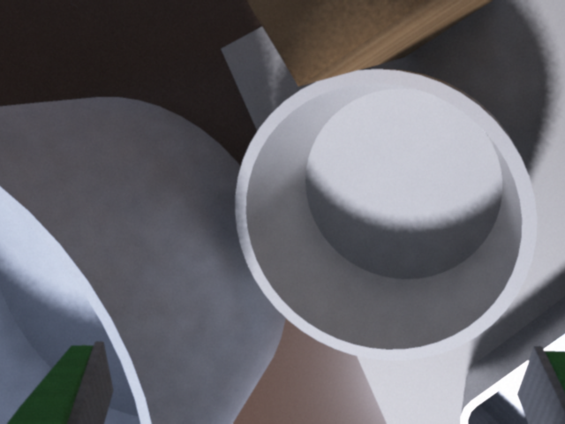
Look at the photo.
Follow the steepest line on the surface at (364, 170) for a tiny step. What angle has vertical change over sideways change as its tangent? 0 degrees
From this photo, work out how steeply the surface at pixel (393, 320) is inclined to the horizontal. 84 degrees
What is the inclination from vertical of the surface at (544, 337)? 0 degrees
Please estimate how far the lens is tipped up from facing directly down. 26 degrees
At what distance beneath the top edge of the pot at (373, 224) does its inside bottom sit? 57 mm
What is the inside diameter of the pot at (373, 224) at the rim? 105 mm
